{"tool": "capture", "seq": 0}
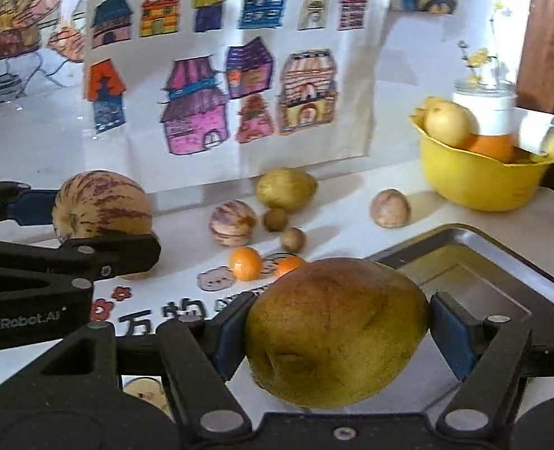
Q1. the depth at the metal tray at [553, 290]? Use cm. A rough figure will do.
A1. 36cm

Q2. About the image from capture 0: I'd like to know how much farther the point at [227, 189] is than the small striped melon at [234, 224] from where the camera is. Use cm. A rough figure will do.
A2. 9cm

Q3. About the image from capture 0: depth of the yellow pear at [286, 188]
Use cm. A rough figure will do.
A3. 49cm

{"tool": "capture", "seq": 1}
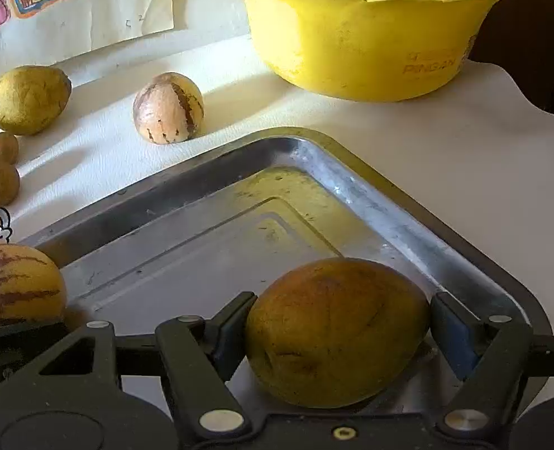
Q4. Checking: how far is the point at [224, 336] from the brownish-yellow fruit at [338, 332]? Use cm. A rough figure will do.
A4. 3cm

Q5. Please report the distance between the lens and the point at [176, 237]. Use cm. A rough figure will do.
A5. 21cm

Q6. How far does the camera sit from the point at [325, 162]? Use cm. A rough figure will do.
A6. 23cm

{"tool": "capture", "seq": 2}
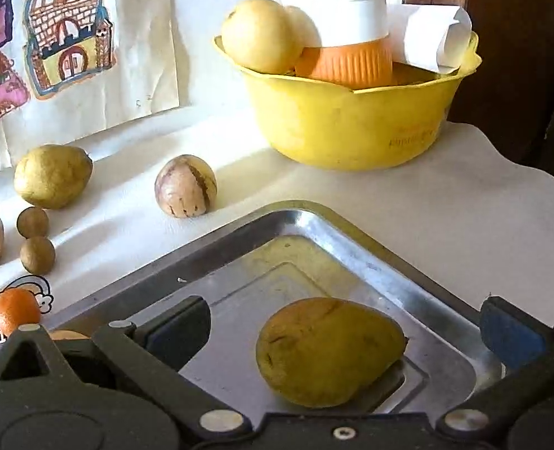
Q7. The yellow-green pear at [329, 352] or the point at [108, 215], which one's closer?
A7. the yellow-green pear at [329, 352]

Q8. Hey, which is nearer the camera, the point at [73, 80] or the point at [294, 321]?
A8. the point at [294, 321]

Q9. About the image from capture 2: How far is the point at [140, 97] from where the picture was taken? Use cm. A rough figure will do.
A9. 37cm

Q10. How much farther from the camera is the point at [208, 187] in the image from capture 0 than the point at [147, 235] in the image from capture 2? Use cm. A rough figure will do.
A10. 22cm

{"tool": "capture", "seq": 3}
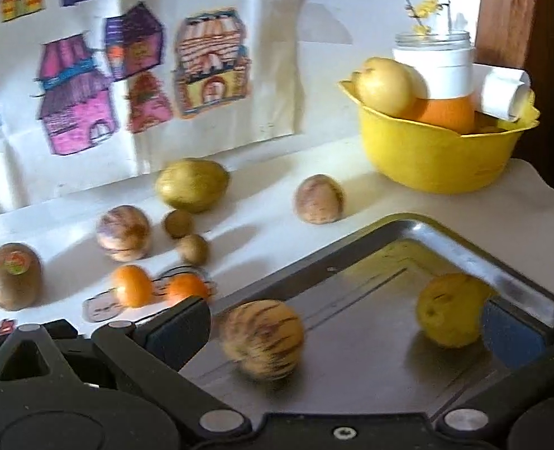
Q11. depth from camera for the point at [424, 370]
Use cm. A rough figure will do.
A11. 26cm

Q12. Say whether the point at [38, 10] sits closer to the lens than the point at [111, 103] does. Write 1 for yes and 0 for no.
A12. 1

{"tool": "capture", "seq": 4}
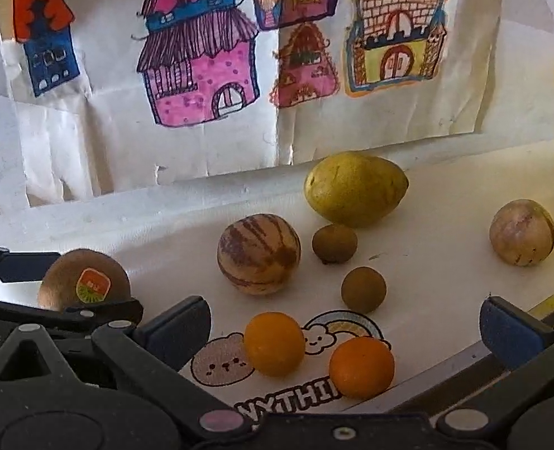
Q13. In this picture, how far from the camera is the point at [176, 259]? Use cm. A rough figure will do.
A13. 29cm

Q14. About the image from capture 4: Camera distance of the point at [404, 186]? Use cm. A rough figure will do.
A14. 29cm

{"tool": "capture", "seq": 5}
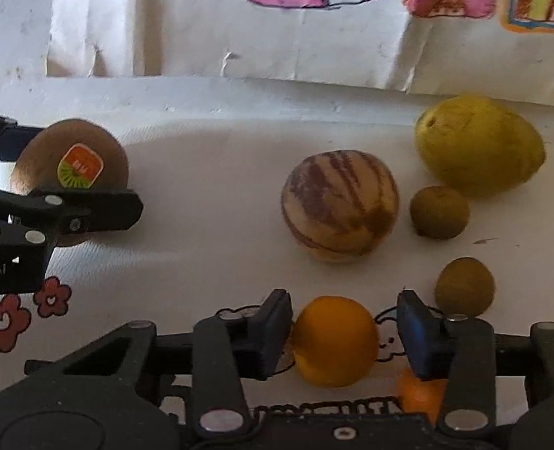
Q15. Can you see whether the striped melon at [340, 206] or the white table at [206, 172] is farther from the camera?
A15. the white table

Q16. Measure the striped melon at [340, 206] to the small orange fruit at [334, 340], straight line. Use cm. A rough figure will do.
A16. 5cm

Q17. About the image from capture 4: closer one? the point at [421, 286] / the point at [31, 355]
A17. the point at [31, 355]

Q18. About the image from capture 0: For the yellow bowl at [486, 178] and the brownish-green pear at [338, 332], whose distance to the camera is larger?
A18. the yellow bowl

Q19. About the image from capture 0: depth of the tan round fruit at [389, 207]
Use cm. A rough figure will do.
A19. 47cm

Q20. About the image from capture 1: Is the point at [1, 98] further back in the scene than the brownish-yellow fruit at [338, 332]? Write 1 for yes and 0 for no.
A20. 1

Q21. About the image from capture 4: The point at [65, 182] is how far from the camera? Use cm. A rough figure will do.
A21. 26cm

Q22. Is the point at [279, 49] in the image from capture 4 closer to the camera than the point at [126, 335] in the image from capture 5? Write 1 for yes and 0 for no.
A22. 0

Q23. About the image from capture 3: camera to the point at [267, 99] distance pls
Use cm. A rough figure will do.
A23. 45cm

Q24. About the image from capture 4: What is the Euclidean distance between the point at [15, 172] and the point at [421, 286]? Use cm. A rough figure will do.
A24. 30cm

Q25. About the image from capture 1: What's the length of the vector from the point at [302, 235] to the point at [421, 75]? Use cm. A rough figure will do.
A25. 13cm

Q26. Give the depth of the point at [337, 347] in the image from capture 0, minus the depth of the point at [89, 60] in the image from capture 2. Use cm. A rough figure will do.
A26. -21cm

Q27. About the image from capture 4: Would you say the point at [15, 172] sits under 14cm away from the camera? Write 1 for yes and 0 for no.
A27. 0

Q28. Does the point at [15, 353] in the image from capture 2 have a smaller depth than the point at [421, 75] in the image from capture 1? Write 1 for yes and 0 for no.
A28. 1

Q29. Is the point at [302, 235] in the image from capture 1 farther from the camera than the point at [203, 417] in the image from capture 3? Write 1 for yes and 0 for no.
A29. 1

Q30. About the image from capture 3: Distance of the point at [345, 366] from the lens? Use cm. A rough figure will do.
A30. 27cm

